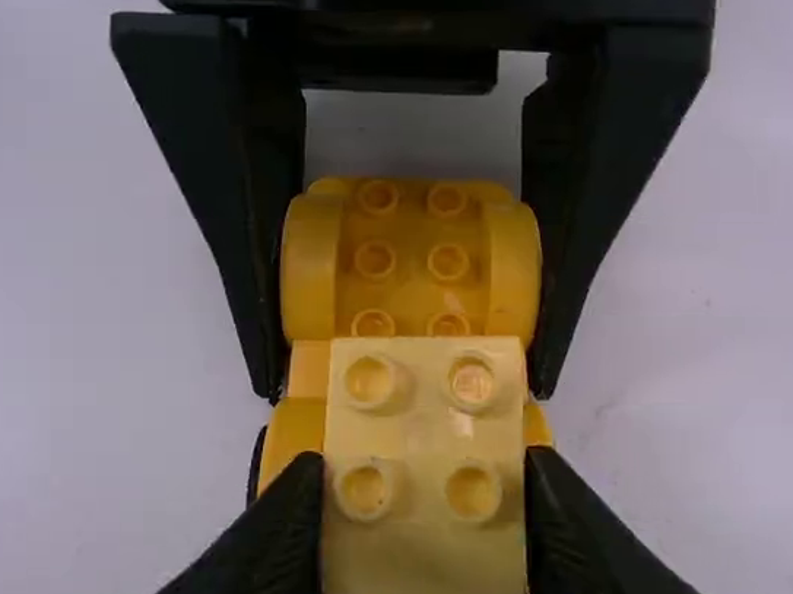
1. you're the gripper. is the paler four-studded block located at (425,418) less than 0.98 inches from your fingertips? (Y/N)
Y
